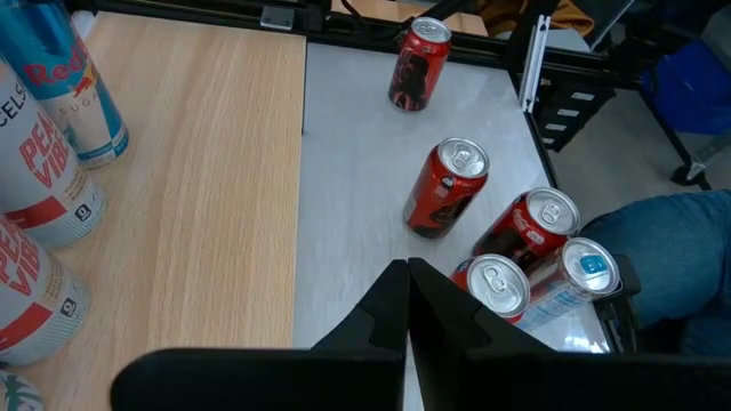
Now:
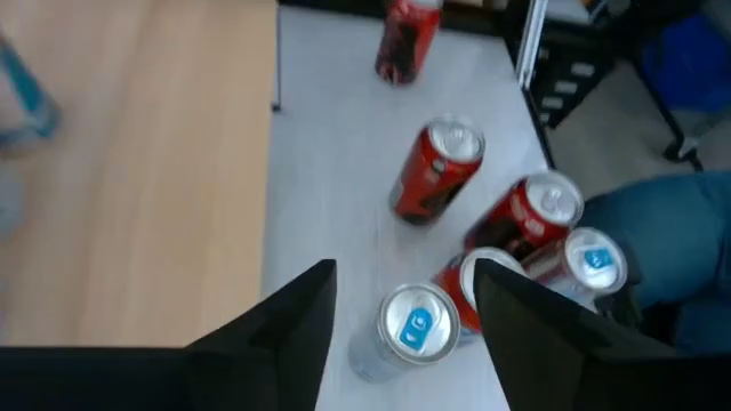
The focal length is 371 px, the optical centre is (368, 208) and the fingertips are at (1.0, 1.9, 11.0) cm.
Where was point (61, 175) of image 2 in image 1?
[130, 185]
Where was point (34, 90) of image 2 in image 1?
[114, 116]
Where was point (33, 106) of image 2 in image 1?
[113, 129]
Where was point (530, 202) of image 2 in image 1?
[531, 215]
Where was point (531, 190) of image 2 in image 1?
[532, 203]
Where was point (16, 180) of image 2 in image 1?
[100, 189]
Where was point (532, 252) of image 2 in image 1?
[536, 261]
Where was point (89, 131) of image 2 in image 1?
[152, 150]
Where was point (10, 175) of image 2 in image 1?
[96, 184]
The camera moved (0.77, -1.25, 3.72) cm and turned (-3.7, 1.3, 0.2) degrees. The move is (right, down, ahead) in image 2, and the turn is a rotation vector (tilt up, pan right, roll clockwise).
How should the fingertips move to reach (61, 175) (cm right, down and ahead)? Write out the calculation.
Same point in image 1: (130, 185)
Lens distortion: small
Without the rotation = (130, 185) rotated by (3.7, -1.3, -0.2) degrees = (116, 161)
Disparity in x = 116 − 61 = 55 px
Pixels from centre = 116 − 368 = -252 px
Depth = (focal length × move right − pixels from centre × move ahead) ÷ disparity = (371 × 0.77 − (-252) × 3.72) ÷ 55 = (285.67 − (-937.44)) ÷ 55 = 1223.11 ÷ 55 = 22.2 cm
Right of the camera ≈ -18.7 cm
Down from the camera ≈ -2.1 cm
From the fingertips = (right, down, depth) − fingertips = (-18.7, -2.1, 22.2) − (1.0, 1.9, 11.0) = (-19.7, -4.0, 11.2) cm
Between the fingers? no
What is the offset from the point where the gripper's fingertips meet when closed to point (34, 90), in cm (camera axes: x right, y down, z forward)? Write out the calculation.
Same point in image 1: (114, 116)
Lens distortion: small
Without the rotation = (114, 116) rotated by (3.7, -1.3, -0.2) degrees = (96, 89)
Disparity in x = 96 − 34 = 62 px
Pixels from centre = 96 − 368 = -272 px
Depth = (focal length × move right − pixels from centre × move ahead) ÷ disparity = (371 × 0.77 − (-272) × 3.72) ÷ 62 = (285.67 − (-1011.84)) ÷ 62 = 1297.51 ÷ 62 = 20.9 cm
Right of the camera ≈ -19.1 cm
Down from the camera ≈ -6.8 cm
From the fingertips = (right, down, depth) − fingertips = (-19.1, -6.8, 20.9) − (1.0, 1.9, 11.0) = (-20.1, -8.7, 9.9) cm
Between the fingers? no
